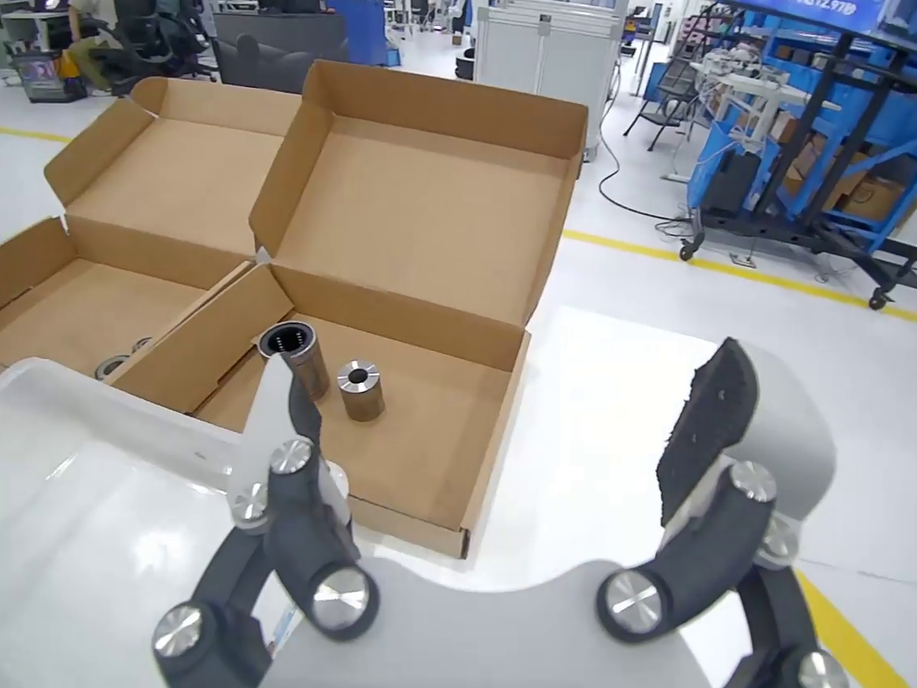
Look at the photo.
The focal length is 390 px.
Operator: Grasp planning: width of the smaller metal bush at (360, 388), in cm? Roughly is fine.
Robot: 4
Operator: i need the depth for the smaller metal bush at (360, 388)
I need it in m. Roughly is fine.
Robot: 0.35
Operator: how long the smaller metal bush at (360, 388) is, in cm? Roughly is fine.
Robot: 6
